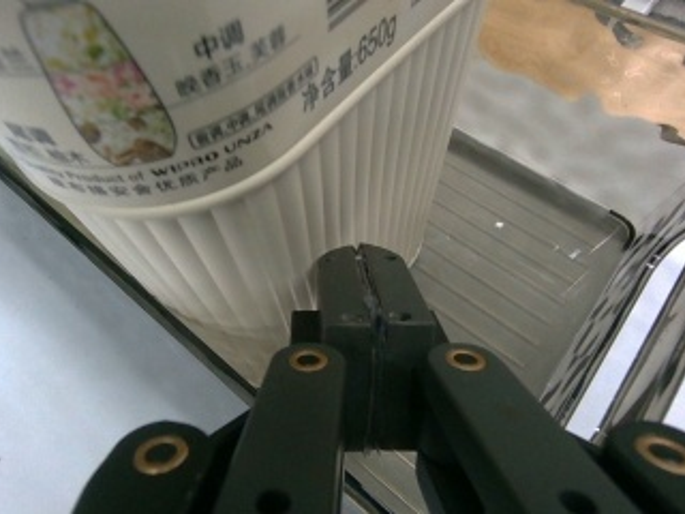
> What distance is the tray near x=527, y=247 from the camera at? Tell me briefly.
The depth of the tray near x=527, y=247 is 19.1 centimeters.
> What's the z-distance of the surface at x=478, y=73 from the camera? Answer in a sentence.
Measured from the camera, the surface at x=478, y=73 is 18.9 centimeters away.
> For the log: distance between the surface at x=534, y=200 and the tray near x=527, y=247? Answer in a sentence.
The Euclidean distance from the surface at x=534, y=200 to the tray near x=527, y=247 measures 2.3 centimeters.
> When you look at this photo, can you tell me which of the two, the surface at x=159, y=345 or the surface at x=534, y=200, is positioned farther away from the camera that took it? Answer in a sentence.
In terms of distance to the camera, between the surface at x=159, y=345 and the surface at x=534, y=200 the larger belongs to the surface at x=534, y=200.
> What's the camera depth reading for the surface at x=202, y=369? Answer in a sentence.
Relative to the camera, the surface at x=202, y=369 sits at a depth of 16.9 centimeters.
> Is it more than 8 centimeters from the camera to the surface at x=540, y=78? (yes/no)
yes
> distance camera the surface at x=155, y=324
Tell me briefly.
The surface at x=155, y=324 sits 17.6 centimeters from the camera.
